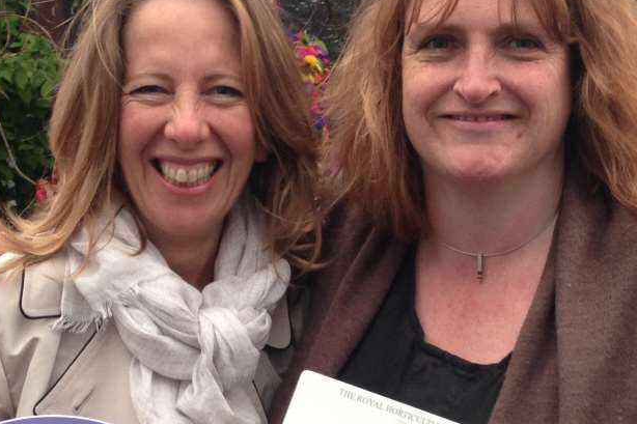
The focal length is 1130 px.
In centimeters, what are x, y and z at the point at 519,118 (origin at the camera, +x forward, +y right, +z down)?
(150, 26, -12)

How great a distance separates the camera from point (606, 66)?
4.99 feet

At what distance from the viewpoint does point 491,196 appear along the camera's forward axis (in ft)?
5.19

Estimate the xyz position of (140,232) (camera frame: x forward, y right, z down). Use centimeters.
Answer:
(162, -25, 3)

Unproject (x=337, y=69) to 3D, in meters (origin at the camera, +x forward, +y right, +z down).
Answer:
(1.78, 0.03, -0.22)

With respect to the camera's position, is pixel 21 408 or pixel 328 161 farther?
pixel 328 161

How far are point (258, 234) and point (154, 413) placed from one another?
325 millimetres

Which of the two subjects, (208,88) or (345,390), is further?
(208,88)

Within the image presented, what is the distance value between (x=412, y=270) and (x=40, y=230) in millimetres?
542

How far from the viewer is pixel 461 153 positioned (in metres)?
1.50

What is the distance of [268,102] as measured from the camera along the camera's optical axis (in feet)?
5.33

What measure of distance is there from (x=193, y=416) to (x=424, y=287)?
0.38m

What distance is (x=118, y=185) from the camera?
1633mm

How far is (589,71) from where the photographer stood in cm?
152

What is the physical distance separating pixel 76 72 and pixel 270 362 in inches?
19.9

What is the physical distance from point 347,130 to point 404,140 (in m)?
0.12

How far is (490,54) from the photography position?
150cm

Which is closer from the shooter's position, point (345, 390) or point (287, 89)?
point (345, 390)

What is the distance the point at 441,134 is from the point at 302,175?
0.93 ft

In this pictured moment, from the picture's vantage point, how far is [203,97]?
1587mm

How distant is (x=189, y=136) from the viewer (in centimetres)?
154
